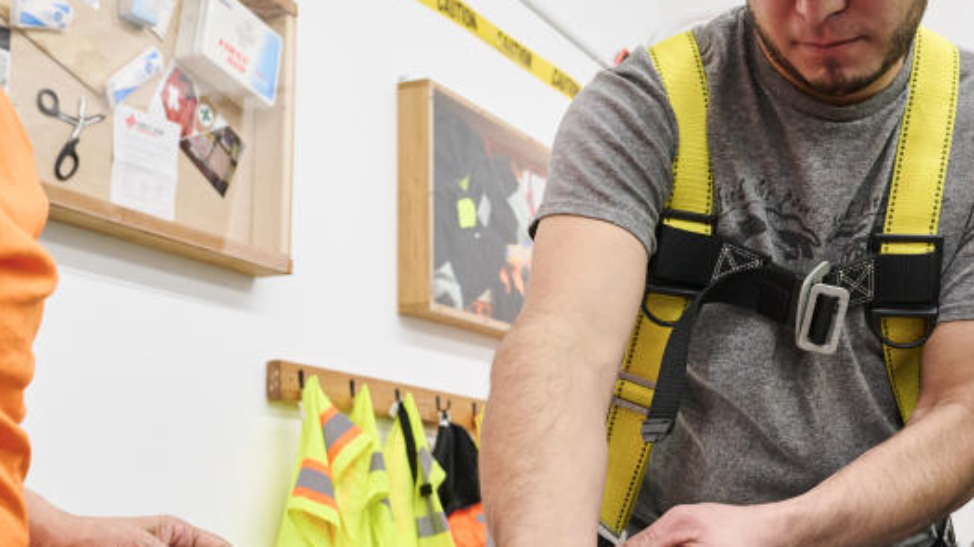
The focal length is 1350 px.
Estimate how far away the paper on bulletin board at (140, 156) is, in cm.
283.4
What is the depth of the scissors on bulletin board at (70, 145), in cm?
261.1
